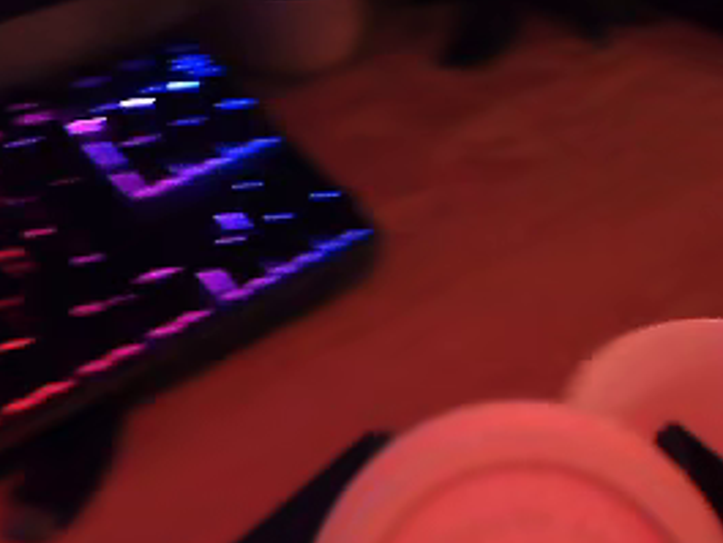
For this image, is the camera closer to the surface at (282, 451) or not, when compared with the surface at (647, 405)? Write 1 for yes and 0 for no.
0
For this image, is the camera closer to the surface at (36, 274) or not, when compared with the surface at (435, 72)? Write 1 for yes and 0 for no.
1
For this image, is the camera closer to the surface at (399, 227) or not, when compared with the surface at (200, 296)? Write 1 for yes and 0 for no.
0
